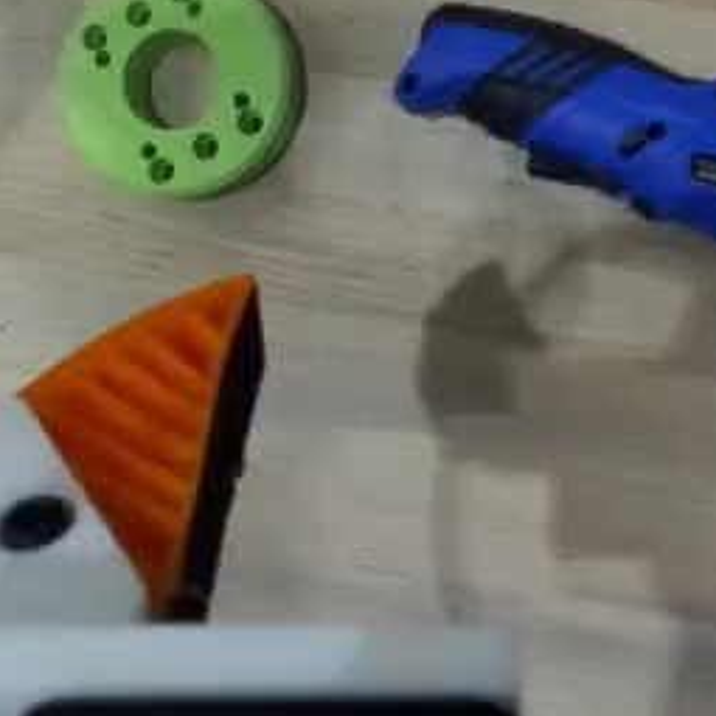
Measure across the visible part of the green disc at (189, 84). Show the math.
True span ≈ 9.1 cm
Edge pixels: (63, 84), (301, 84)
Span in the image = 301 - 63 = 238 px
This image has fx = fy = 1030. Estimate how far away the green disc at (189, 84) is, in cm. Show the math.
Depth = focal length × true span / span in the image = 1030 × 9.1 / 238 = 39.4 cm
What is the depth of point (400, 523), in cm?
39.2
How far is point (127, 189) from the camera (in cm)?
40.6
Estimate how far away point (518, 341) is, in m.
0.390
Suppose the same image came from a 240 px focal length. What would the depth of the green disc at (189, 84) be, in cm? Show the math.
Depth = focal length × true span / span in the image = 240 × 9.1 / 238 = 9.2 cm
